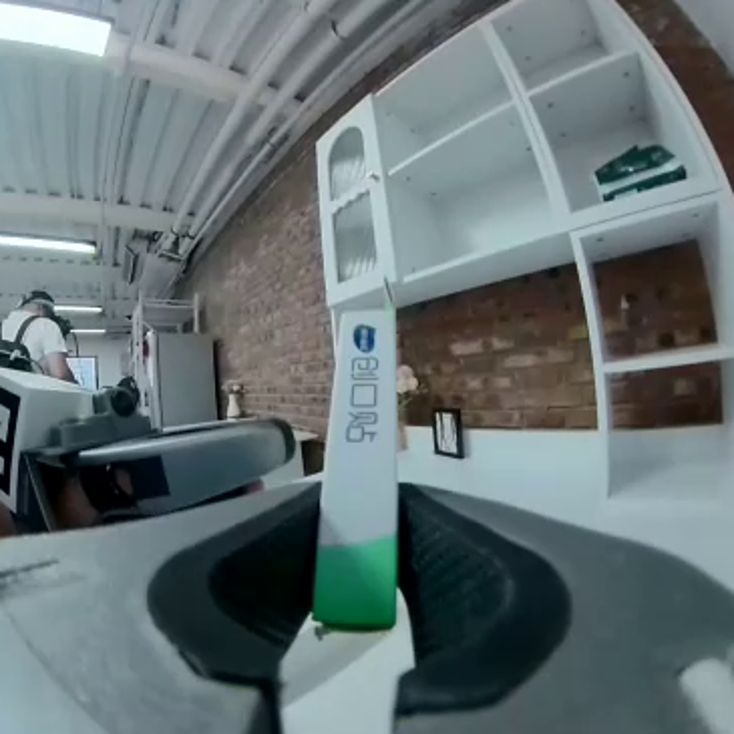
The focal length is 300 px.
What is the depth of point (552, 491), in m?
0.649
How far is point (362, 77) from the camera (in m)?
1.410
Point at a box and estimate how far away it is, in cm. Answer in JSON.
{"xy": [358, 461], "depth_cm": 9.8}
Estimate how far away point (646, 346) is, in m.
0.619
